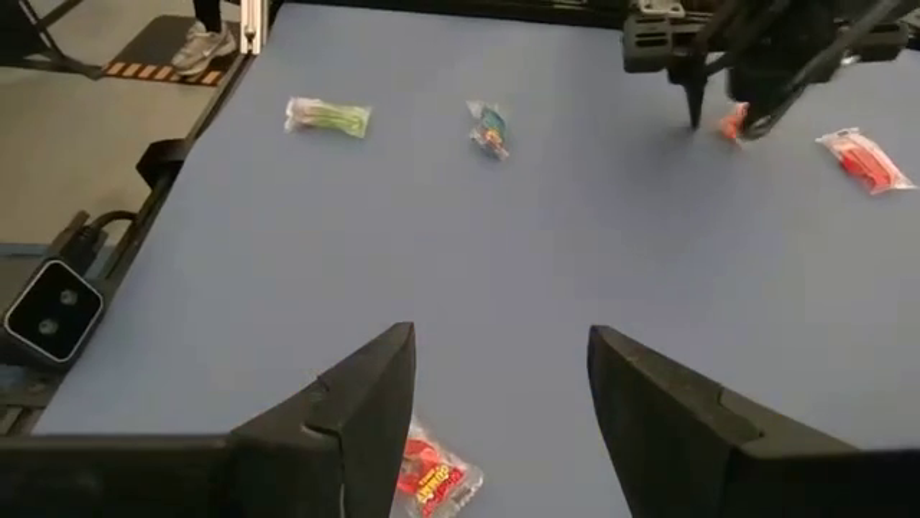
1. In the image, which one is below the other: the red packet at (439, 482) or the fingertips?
The red packet at (439, 482)
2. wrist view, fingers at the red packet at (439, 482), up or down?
Down
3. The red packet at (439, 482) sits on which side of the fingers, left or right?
Left
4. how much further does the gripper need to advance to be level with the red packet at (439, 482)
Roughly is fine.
7 cm
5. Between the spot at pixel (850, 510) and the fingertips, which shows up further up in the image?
The fingertips
